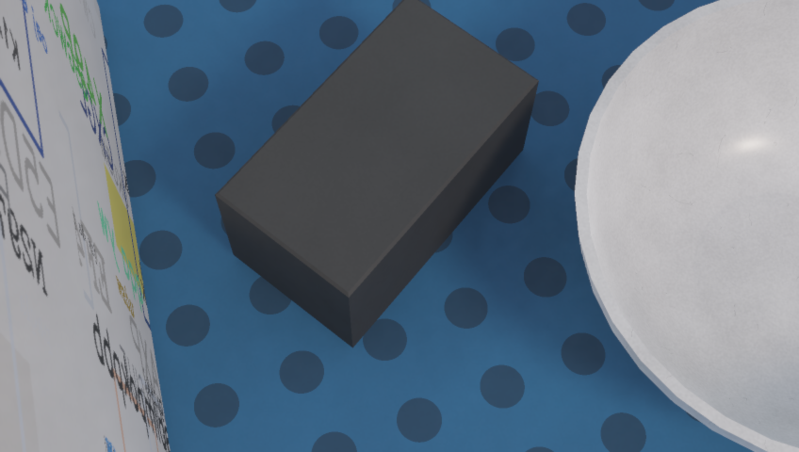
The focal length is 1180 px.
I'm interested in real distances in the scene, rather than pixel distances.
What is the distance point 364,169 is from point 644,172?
0.273ft

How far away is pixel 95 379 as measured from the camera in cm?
22.8

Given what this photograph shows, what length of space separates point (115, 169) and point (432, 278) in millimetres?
94

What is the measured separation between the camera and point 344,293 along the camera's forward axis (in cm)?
29.2

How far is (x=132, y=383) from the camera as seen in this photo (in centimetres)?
27.4

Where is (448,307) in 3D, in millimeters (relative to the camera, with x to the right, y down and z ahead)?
(14, 23, 335)

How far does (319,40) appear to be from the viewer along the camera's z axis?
370 mm

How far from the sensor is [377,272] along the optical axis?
0.300 m

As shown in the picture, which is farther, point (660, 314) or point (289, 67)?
point (289, 67)

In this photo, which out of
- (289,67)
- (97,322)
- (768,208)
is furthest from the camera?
(289,67)

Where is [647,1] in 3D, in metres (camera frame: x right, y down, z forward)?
(0.079, -0.072, 0.377)

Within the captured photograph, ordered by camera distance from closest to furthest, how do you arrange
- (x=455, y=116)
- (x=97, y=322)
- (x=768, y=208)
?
(x=97, y=322) → (x=455, y=116) → (x=768, y=208)

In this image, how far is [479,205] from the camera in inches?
13.68

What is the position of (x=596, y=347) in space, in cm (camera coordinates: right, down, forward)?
(5.5, 3.4, 33.0)

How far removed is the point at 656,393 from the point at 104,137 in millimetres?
166

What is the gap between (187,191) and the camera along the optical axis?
0.348 meters

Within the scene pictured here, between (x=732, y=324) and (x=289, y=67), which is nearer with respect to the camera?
(x=732, y=324)

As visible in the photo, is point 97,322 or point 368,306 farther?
point 368,306

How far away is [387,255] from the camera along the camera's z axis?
0.298 metres

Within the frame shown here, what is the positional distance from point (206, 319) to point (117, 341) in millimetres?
68

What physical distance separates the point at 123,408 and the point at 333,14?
0.164 m

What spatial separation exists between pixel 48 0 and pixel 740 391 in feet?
0.662

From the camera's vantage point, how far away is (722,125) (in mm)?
343
